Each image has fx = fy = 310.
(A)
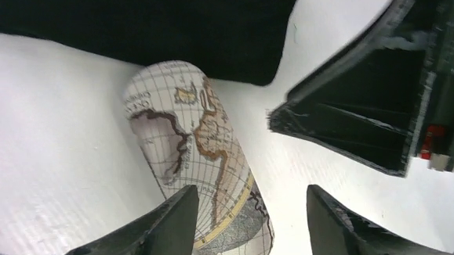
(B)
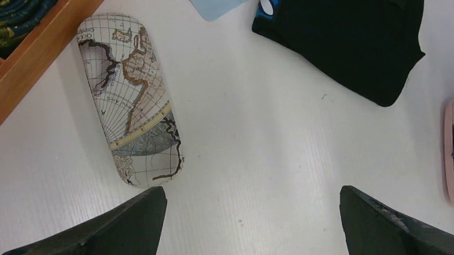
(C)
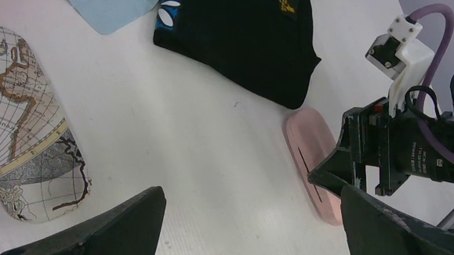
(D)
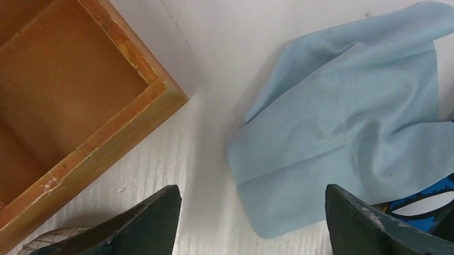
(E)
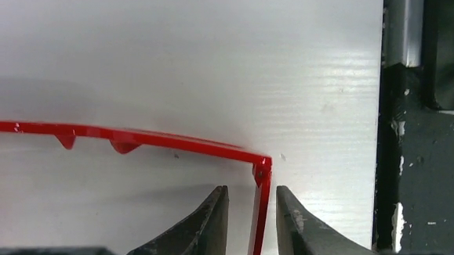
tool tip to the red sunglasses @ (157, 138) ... 0.050 meters
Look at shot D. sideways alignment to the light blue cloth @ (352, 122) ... 0.057 meters right
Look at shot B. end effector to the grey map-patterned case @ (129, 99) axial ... 0.119 meters
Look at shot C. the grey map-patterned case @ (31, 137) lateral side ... left
